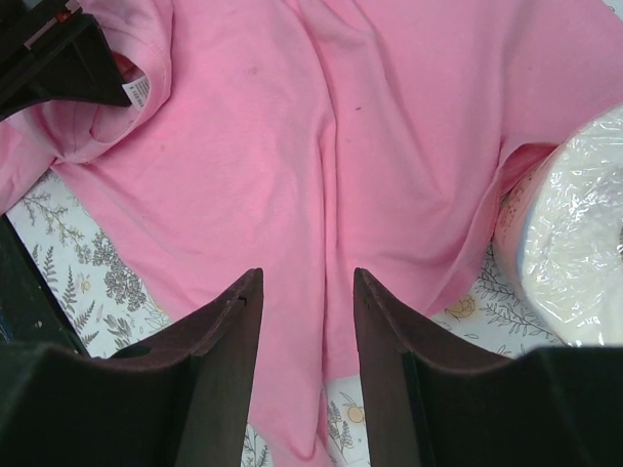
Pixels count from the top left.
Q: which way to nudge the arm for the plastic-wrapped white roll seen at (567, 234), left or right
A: Right.
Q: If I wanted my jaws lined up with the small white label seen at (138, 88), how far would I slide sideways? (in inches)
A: Left 5.4 inches.
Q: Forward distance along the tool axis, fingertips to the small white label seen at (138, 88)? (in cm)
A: 20.5 centimeters.
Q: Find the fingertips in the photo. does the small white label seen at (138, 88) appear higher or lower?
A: Higher.
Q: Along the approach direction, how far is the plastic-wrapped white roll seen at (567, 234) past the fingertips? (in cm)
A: 1.3 centimeters.
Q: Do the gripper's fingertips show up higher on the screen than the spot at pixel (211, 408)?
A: Yes.
